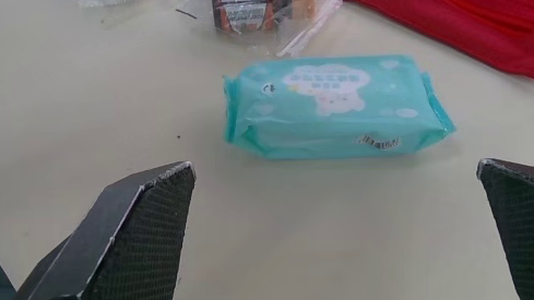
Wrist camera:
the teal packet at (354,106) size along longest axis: 0.100 metres
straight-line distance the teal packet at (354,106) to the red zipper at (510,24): 0.147 metres
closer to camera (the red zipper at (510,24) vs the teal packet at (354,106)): The teal packet
